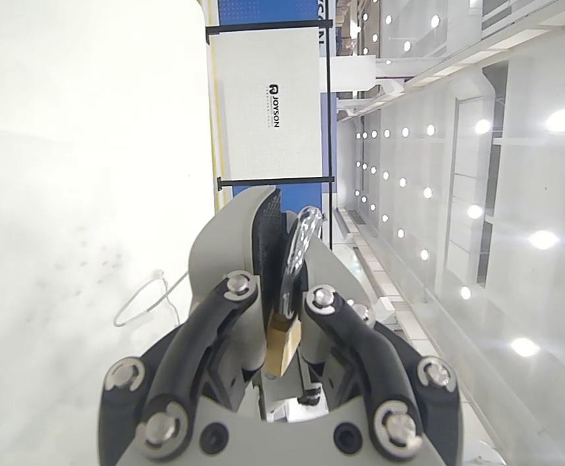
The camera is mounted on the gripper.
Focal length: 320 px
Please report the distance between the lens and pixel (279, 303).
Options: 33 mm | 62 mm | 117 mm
117 mm

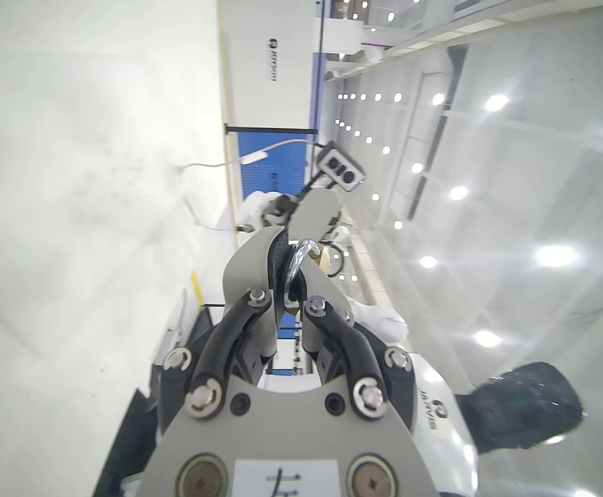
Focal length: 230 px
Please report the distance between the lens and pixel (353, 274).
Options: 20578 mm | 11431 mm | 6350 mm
6350 mm

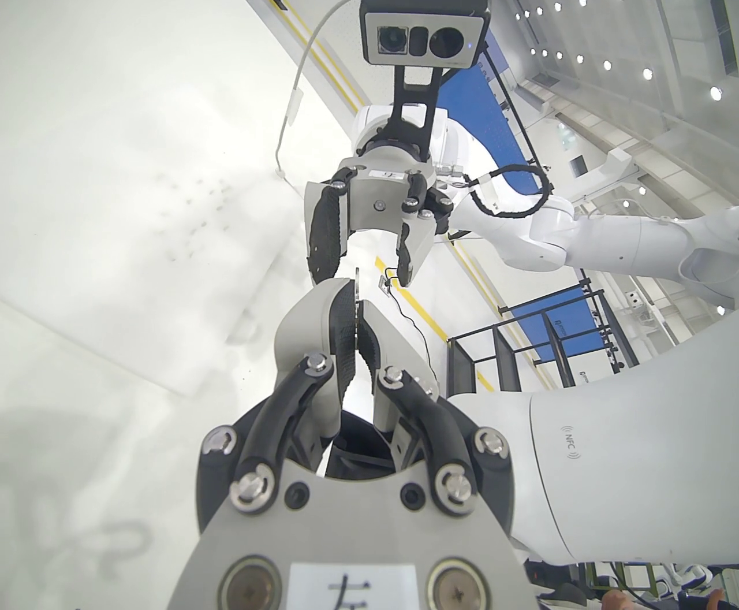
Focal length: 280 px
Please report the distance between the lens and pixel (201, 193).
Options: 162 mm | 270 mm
270 mm

